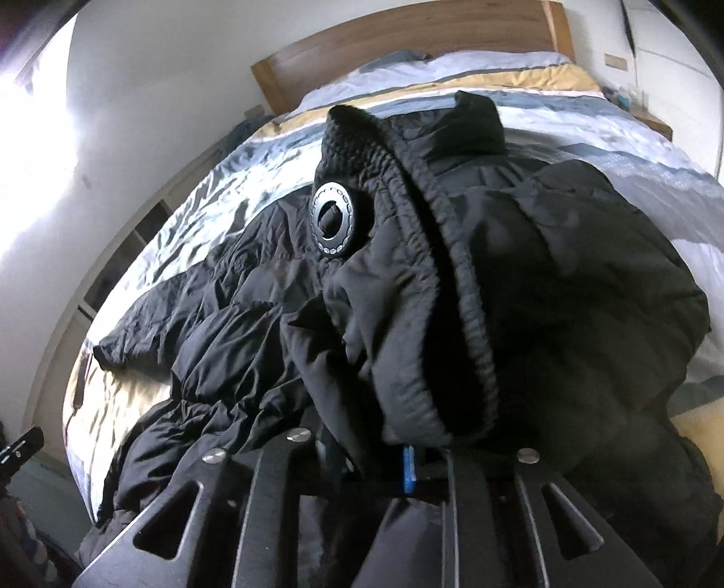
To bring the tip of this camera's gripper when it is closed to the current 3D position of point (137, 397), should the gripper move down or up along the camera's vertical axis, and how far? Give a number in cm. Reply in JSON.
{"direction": "down", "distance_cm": 10.5}

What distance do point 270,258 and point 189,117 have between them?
182.5 centimetres

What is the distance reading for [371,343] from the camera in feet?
0.277

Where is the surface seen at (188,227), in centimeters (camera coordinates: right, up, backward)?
(-52.1, 23.3, -67.0)

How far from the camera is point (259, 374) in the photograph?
19.0cm

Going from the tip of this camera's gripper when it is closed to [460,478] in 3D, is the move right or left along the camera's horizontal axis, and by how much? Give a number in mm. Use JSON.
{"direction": "right", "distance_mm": 22}

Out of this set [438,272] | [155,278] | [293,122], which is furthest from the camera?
[293,122]

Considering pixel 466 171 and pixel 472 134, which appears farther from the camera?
pixel 472 134

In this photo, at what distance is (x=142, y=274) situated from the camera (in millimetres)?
611

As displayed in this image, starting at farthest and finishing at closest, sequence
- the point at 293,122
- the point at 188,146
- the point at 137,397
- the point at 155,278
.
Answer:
the point at 188,146, the point at 293,122, the point at 155,278, the point at 137,397

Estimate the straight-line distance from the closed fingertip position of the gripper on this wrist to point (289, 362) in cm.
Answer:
8.6

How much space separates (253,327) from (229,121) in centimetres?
206.7

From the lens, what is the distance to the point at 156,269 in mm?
566

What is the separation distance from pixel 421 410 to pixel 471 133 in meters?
0.398

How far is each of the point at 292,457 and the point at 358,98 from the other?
4.562 ft

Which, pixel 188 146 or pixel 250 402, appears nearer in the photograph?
pixel 250 402

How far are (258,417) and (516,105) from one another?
890 mm

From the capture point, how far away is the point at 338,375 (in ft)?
0.344

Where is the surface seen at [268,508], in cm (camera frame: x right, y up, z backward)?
(-2.2, -4.4, -4.7)

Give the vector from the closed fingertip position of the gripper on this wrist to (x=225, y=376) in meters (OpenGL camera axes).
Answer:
(-0.114, -0.018, -0.068)

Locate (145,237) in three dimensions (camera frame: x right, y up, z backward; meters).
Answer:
(-1.310, 0.417, -1.226)

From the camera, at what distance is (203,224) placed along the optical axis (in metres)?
0.638

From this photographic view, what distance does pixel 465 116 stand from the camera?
323mm

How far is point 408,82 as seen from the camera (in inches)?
36.90

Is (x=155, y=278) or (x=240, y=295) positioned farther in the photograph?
(x=155, y=278)

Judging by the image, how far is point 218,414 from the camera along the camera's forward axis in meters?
0.177

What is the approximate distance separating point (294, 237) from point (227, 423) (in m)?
0.221
